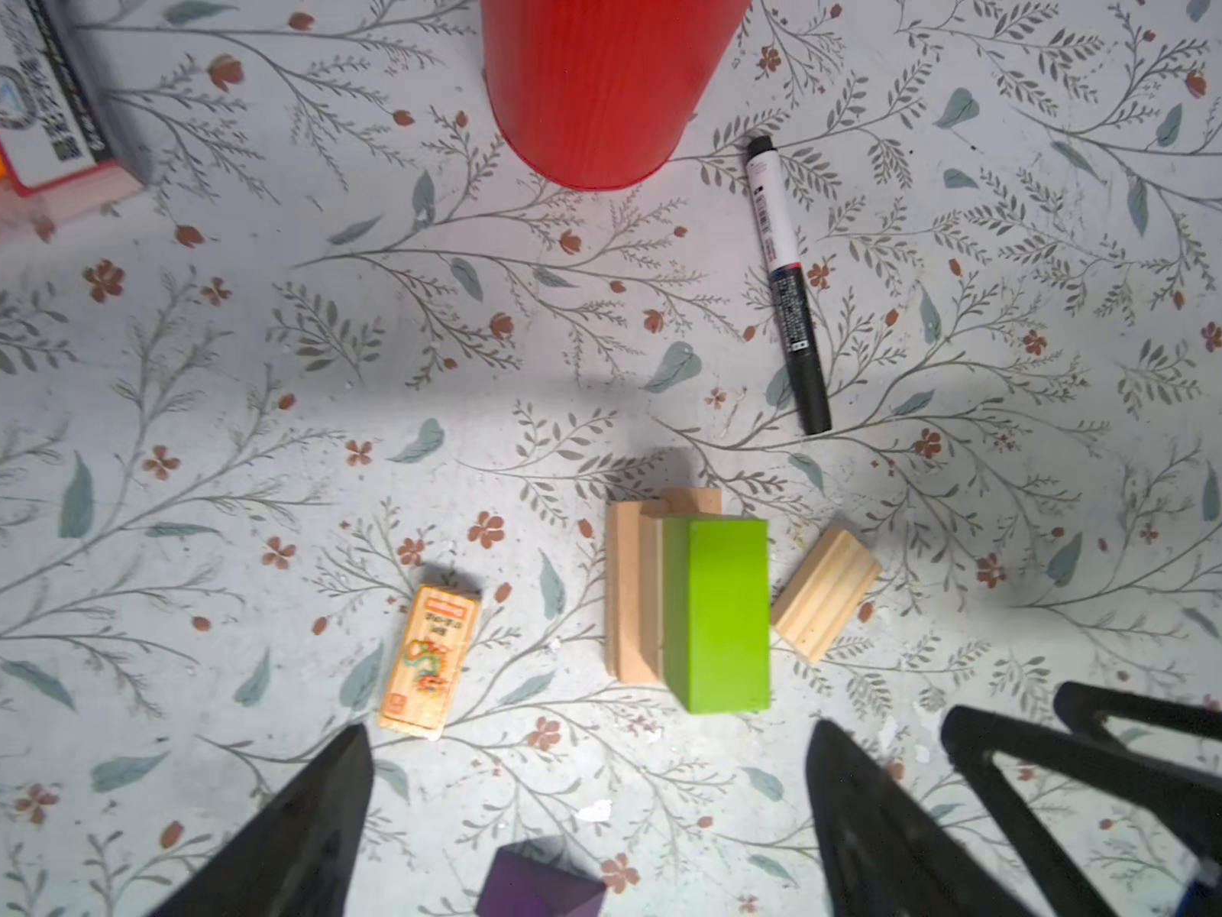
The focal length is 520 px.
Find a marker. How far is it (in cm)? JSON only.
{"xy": [764, 163], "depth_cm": 26.3}
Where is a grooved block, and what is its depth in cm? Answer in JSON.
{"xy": [829, 584], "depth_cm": 25.9}
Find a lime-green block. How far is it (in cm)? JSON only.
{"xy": [718, 587], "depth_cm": 17.4}
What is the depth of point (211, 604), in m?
0.230
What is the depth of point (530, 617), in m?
0.251
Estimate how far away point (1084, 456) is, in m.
0.301
